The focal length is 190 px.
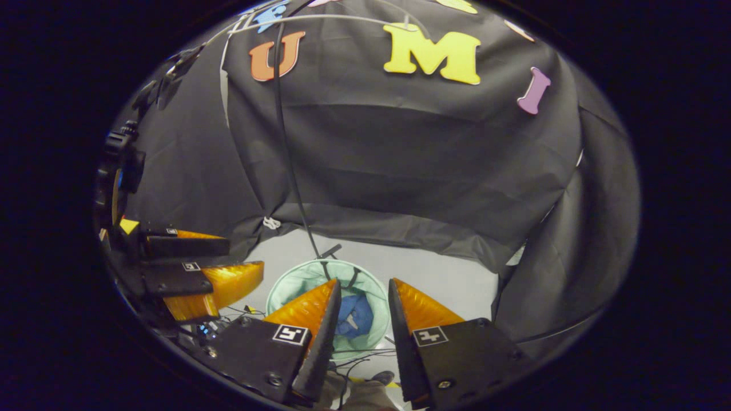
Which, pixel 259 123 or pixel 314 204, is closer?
pixel 259 123

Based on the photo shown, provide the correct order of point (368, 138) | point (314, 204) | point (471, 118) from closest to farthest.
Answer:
point (471, 118) → point (368, 138) → point (314, 204)

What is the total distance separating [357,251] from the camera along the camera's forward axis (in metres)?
1.275

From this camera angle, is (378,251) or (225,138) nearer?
(225,138)

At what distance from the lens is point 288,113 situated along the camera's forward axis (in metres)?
0.644

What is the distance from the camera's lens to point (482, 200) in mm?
867

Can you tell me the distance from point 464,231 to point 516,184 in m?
0.523

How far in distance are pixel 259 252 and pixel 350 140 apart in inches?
45.43

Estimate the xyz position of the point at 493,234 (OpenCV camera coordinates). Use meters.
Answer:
(0.807, 0.180, 0.979)

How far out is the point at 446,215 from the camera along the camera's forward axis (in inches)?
40.50

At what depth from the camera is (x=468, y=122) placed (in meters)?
0.589

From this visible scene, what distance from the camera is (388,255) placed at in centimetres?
124.7

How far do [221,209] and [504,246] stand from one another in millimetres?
1799

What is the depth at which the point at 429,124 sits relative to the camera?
65.5 cm

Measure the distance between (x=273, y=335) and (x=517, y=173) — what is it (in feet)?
3.229

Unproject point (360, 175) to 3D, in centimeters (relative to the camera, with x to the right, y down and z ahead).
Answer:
(-2.5, -16.4, 89.8)

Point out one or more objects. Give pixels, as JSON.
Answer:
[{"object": "clothes", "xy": [354, 314]}, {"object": "laundry hamper", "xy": [290, 283]}]

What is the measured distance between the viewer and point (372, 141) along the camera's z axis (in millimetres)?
754
